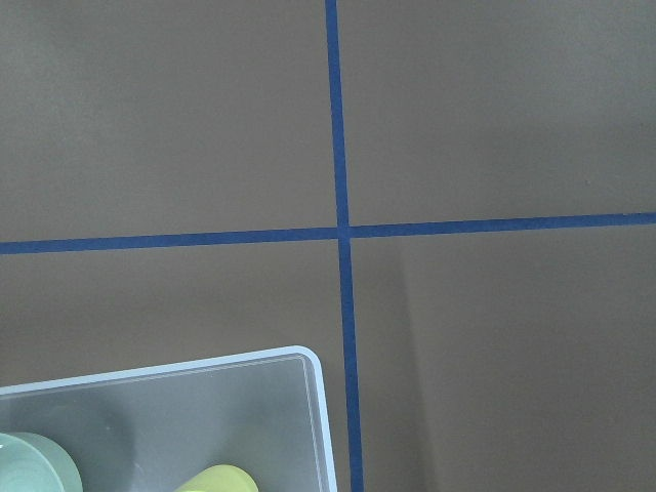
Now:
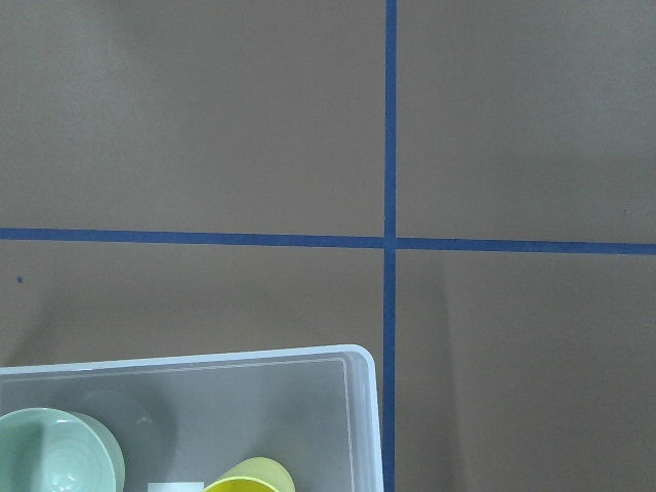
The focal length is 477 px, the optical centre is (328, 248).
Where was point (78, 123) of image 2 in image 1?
[6, 129]
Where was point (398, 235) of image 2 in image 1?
[351, 223]
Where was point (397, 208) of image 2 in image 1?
[349, 195]
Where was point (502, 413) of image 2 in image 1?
[470, 400]
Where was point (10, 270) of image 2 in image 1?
out of view
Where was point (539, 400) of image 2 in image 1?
[507, 383]
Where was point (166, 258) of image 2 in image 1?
[110, 265]
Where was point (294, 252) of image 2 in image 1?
[244, 249]
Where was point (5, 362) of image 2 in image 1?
out of view
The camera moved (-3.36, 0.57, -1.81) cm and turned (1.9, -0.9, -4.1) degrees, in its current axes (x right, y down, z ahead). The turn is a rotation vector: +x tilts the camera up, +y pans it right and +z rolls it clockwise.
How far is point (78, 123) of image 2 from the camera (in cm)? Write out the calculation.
In image 1: (6, 129)
Lens distortion: small
Corrected for the turn = (6, 129) rotated by (-1.9, 0.9, 4.1) degrees = (28, 125)
Shift in x = 28 - 78 = -50 px
Pixels from centre = 28 - 328 = -300 px
Depth = (focal length * move right - pixels from centre * move ahead) / shift = (477 * (-3.36) - (-300) * (-1.81)) / (-50) = (-1602.72 - 543) / (-50) = -2145.72 / (-50) = 42.9 cm
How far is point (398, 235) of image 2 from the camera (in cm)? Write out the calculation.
In image 1: (351, 223)
Lens distortion: small
Corrected for the turn = (351, 223) rotated by (-1.9, 0.9, 4.1) degrees = (360, 241)
Shift in x = 360 - 398 = -38 px
Pixels from centre = 360 - 328 = 32 px
Depth = (focal length * move right - pixels from centre * move ahead) / shift = (477 * (-3.36) - 32 * (-1.81)) / (-38) = (-1602.72 - (-57.92)) / (-38) = -1544.8 / (-38) = 40.7 cm
